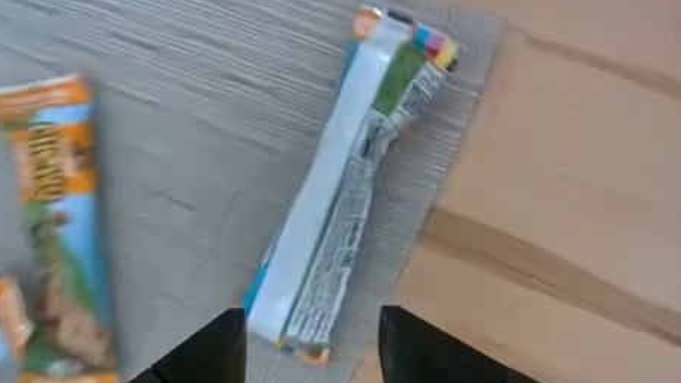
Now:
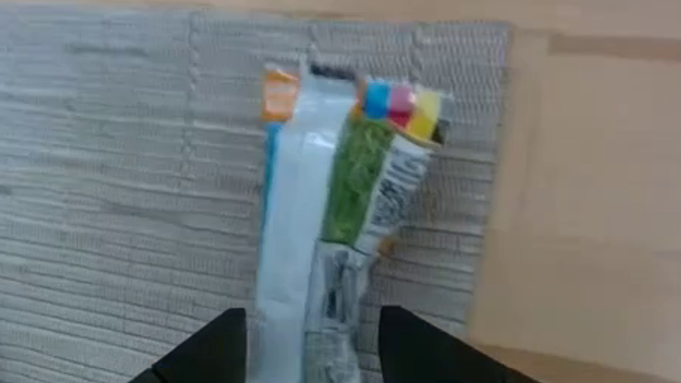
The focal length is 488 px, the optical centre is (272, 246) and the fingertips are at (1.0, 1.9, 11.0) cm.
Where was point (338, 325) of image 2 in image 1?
[367, 161]
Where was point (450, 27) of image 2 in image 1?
[471, 14]
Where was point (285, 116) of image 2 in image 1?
[366, 36]
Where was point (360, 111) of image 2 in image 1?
[410, 42]
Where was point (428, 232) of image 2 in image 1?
[429, 132]
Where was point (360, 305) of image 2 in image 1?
[381, 157]
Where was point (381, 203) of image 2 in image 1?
[410, 96]
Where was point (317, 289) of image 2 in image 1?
[362, 133]
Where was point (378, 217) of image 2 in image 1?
[406, 104]
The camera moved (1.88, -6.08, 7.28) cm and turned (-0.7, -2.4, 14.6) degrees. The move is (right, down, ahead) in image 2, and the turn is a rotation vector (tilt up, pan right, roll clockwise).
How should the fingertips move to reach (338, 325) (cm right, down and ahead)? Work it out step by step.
In image 1: (367, 161)
Lens distortion: small
Corrected for the turn = (367, 161) rotated by (0.7, 2.4, -14.6) degrees = (363, 130)
Disparity in y = 130 - 325 = -195 px
Pixels from centre = 130 - 246 = -116 px
Depth = (focal length * move down - pixels from centre * move ahead) / disparity = (488 * (-6.08) - (-116) * 7.28) / (-195) = (-2967.04 - (-844.48)) / (-195) = -2122.56 / (-195) = 10.9 cm
Right of the camera = (x - centre x) * depth / focal length = (338 - 272) * 10.9 / 488 = 1.5 cm
Down from the camera = (y - centre y) * depth / focal length = (325 - 246) * 10.9 / 488 = 1.8 cm
From the fingertips = (right, down, depth) - fingertips = (1.5, 1.8, 10.9) - (1.0, 1.9, 11.0) = (0.5, -0.1, -0.1) cm
Between the fingers? yes
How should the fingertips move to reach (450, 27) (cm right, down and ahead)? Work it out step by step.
In image 1: (471, 14)
Lens distortion: small
Corrected for the turn = (471, 14) rotated by (0.7, 2.4, -14.6) degrees = (429, -43)
Disparity in y = -43 - 27 = -70 px
Pixels from centre = -43 - 246 = -289 px
Depth = (focal length * move down - pixels from centre * move ahead) / disparity = (488 * (-6.08) - (-289) * 7.28) / (-70) = (-2967.04 - (-2103.92)) / (-70) = -863.12 / (-70) = 12.3 cm
Right of the camera = (x - centre x) * depth / focal length = (450 - 272) * 12.3 / 488 = 4.5 cm
Down from the camera = (y - centre y) * depth / focal length = (27 - 246) * 12.3 / 488 = -5.5 cm
From the fingertips = (right, down, depth) - fingertips = (4.5, -5.5, 12.3) - (1.0, 1.9, 11.0) = (3.5, -7.4, 1.3) cm
Between the fingers? no
